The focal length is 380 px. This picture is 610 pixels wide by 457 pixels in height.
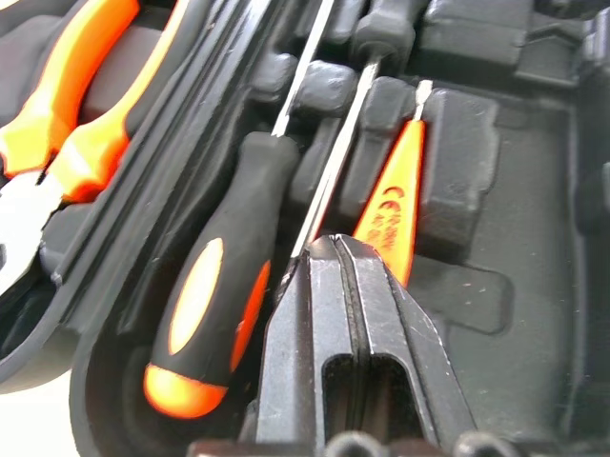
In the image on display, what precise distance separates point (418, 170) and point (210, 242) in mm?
64

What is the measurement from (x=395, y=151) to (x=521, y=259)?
0.171 ft

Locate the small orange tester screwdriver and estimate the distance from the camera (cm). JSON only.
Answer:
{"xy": [392, 209], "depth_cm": 10.7}

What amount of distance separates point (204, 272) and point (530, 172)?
0.364 feet

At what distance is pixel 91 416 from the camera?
88 mm

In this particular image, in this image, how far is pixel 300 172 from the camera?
11.8 centimetres

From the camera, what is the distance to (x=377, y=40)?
0.129m

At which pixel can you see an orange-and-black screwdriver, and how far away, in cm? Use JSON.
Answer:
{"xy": [213, 314], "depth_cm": 9.5}

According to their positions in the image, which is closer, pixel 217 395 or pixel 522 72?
pixel 217 395

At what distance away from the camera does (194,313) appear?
94 millimetres

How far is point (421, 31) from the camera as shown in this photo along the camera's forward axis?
13.4 centimetres

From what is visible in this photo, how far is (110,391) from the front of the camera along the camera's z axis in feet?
0.307

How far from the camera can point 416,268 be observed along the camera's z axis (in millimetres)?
117

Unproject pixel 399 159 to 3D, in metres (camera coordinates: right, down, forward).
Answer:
(0.028, -0.021, 0.112)

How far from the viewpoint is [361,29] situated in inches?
5.12

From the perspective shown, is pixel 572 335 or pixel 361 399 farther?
pixel 572 335

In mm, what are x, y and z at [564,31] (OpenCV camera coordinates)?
(93, -71, 133)

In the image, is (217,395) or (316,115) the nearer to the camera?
(217,395)

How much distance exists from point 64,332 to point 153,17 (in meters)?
0.127
